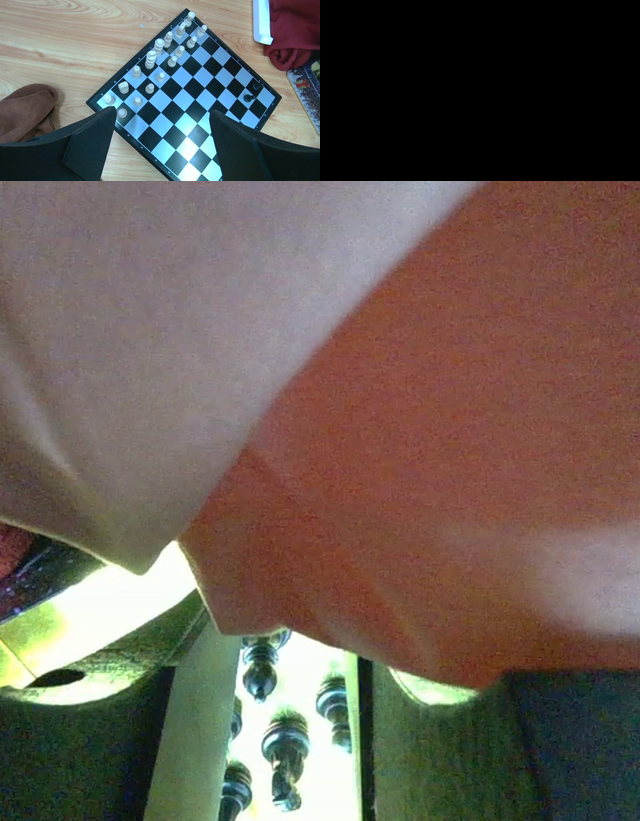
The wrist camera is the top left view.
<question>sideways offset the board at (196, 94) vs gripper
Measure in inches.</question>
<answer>right by 2.5 in</answer>
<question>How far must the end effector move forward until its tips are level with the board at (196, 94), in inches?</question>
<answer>4.6 in</answer>
